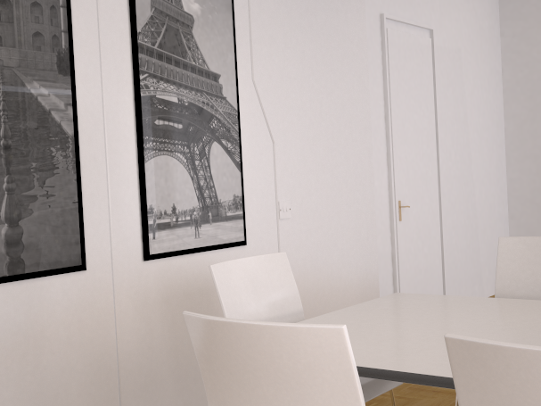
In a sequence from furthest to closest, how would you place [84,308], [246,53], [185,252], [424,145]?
[424,145] → [246,53] → [185,252] → [84,308]

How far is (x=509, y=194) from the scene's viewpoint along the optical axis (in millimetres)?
8027

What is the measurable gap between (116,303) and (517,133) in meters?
5.45

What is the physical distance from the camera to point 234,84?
4373mm

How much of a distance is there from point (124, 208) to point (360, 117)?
89.1 inches

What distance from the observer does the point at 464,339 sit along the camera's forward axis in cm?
150

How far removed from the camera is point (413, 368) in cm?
211

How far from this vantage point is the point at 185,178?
4045 mm

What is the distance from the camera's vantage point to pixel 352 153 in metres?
5.37

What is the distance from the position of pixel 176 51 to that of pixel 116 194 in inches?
32.9

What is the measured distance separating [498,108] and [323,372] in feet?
21.9

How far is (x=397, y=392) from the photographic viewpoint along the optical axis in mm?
4487

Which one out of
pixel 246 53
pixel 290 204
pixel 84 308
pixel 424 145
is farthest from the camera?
pixel 424 145

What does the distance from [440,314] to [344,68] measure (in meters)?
2.78

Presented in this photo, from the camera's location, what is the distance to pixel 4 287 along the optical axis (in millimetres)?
3208

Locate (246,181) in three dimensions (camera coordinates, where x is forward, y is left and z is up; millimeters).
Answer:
(4465, 136, 121)

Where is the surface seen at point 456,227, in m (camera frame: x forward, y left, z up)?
(7.06, -1.66, -0.22)

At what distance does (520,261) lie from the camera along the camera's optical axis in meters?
3.50

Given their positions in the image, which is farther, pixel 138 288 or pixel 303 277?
pixel 303 277

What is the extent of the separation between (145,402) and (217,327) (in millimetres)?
2122

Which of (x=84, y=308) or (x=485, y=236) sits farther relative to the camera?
(x=485, y=236)

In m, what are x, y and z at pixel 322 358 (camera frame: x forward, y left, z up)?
(1.73, -0.11, -0.34)

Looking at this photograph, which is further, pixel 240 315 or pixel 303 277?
pixel 303 277
